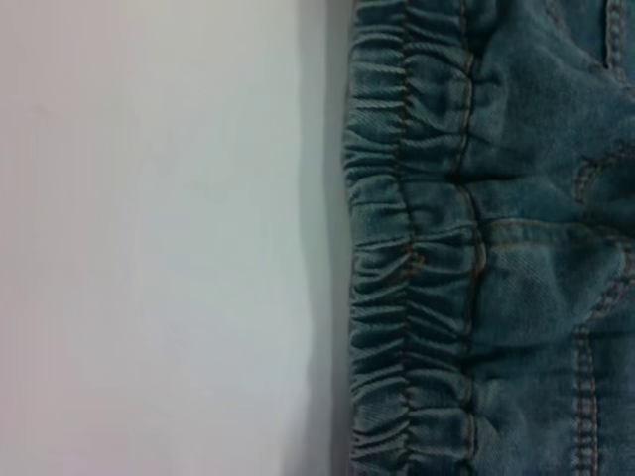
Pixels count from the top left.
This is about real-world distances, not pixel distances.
**Question:** Say how far pixel (505, 458) is from pixel (495, 147).
**Answer:** It comes to 11.1 centimeters.

**Question:** Which is nearer to the camera, would you say: pixel (340, 178) or pixel (102, 82)?
**Answer:** It's pixel (102, 82).

**Question:** From where the camera stands, is pixel (214, 120) or pixel (495, 147) closer?
**Answer:** Pixel (214, 120) is in front.

